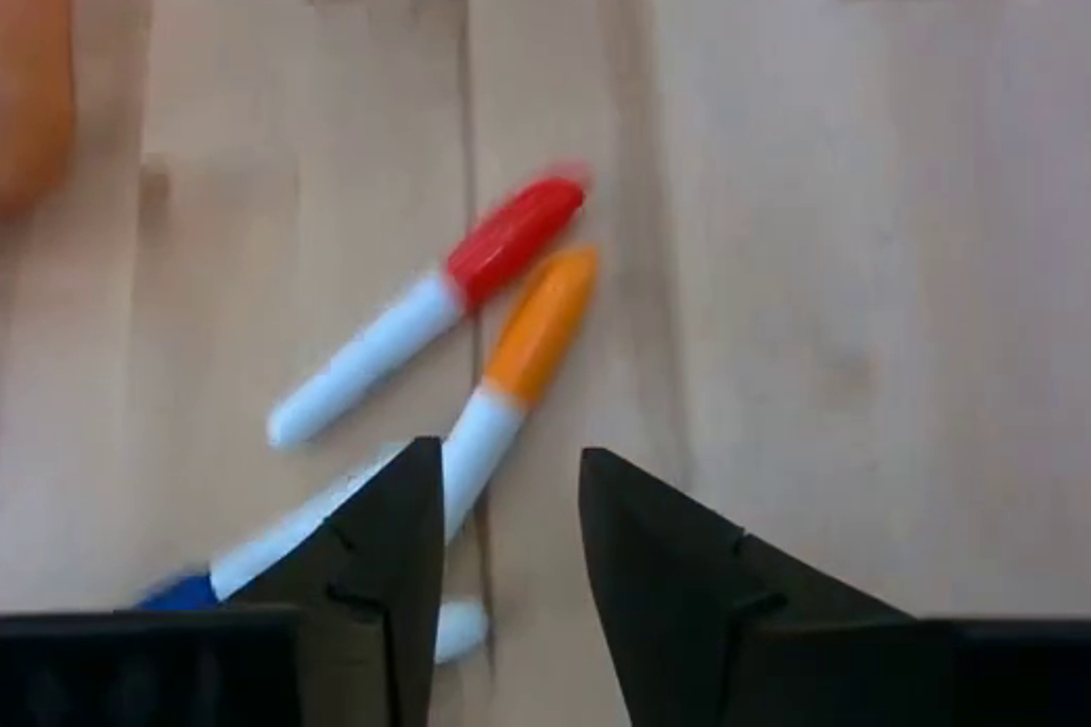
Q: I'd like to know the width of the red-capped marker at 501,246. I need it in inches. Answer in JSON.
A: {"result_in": 0.5}
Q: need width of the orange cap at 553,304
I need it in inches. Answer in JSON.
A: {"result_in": 0.5}
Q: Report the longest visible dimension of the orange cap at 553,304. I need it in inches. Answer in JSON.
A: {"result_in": 1.5}
